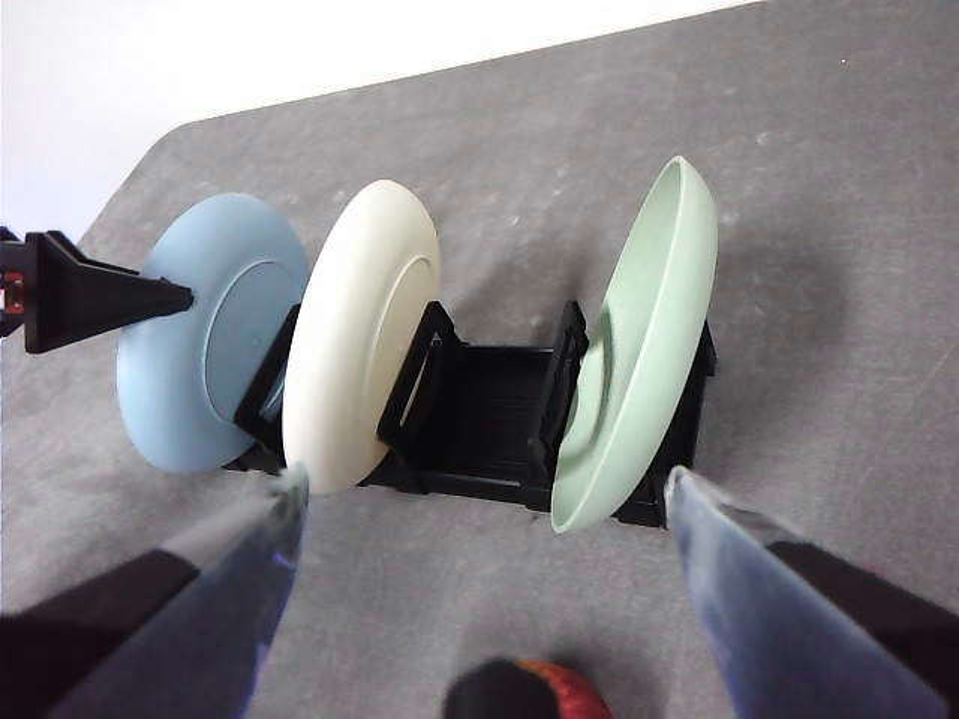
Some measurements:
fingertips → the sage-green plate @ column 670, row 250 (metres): 0.160
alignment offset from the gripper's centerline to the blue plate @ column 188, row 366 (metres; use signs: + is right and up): [-0.187, -0.084]
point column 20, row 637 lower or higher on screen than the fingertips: lower
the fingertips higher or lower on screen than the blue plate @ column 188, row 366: lower
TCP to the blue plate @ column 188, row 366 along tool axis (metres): 0.274
